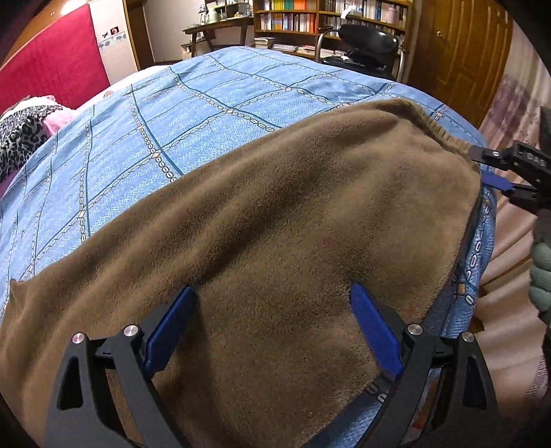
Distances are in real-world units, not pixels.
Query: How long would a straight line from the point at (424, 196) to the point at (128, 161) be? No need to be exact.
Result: 34 centimetres
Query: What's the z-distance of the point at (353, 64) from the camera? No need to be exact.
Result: 93 centimetres
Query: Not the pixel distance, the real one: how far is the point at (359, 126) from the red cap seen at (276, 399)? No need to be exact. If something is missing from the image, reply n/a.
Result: n/a
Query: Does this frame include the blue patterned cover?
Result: yes
